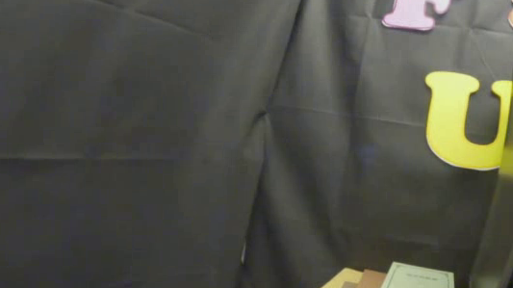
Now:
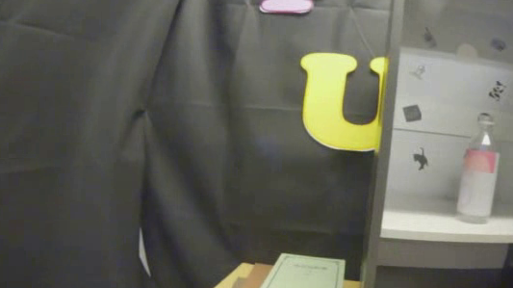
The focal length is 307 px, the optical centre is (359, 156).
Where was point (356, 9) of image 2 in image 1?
[476, 30]
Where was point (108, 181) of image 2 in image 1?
[221, 178]
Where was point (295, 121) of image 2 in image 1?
[418, 136]
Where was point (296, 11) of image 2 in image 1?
[419, 27]
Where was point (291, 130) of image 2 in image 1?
[413, 144]
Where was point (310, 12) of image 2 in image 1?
[432, 29]
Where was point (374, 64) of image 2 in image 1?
[496, 86]
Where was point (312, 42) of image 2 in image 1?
[435, 60]
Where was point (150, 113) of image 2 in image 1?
[271, 115]
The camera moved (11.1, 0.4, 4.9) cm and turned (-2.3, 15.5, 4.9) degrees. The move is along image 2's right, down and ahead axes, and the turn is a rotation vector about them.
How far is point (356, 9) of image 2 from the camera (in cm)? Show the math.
Same point in image 1: (476, 30)
Lens distortion: too large to triangulate
Depth by eye ≈ 90.7 cm
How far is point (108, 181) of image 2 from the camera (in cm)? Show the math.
Same point in image 1: (221, 178)
Lens distortion: too large to triangulate
Depth by eye ≈ 68.3 cm
